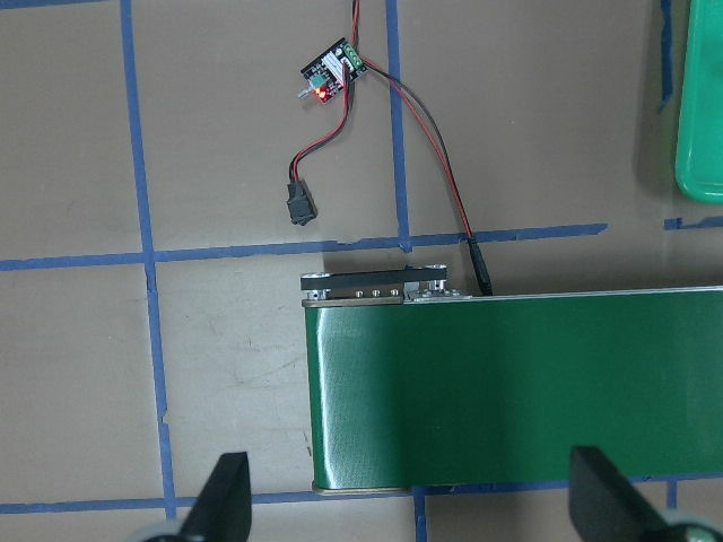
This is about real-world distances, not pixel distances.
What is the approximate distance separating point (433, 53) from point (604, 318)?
0.889 ft

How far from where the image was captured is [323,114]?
474 millimetres

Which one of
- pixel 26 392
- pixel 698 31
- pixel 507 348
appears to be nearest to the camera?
pixel 507 348

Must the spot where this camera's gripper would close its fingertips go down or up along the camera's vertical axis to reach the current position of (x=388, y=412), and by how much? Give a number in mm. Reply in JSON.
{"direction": "down", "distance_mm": 54}

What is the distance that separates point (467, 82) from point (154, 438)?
1.448 feet

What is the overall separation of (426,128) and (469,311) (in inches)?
6.84

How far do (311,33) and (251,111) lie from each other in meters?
0.087

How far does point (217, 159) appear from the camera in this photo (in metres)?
0.479

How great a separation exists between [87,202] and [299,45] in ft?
0.796

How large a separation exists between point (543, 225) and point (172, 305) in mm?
351

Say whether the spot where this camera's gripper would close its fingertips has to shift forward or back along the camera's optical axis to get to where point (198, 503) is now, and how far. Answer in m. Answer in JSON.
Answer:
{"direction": "back", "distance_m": 0.041}

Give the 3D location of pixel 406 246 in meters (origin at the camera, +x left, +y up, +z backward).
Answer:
(-0.038, 0.024, -0.481)

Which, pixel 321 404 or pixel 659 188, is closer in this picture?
pixel 321 404

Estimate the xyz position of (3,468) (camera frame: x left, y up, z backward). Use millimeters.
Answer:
(350, -189, -505)

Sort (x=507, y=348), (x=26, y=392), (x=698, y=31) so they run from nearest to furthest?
1. (x=507, y=348)
2. (x=698, y=31)
3. (x=26, y=392)

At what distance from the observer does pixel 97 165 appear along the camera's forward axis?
482mm

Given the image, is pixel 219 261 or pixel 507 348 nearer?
pixel 507 348

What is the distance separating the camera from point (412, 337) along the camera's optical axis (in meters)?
0.414

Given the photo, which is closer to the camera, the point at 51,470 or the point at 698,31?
the point at 698,31

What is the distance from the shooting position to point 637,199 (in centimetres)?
47.4

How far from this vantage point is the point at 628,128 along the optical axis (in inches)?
18.47

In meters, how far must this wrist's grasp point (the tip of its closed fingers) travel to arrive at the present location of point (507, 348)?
0.273

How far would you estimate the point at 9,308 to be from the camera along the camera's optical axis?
0.493 meters

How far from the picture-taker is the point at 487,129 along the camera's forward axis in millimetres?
472

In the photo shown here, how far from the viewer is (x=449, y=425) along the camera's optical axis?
419 mm

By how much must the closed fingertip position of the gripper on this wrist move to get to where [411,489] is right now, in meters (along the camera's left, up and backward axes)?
(-0.032, -0.147, -0.335)

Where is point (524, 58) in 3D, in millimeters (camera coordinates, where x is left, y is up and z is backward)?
(-143, 192, -467)
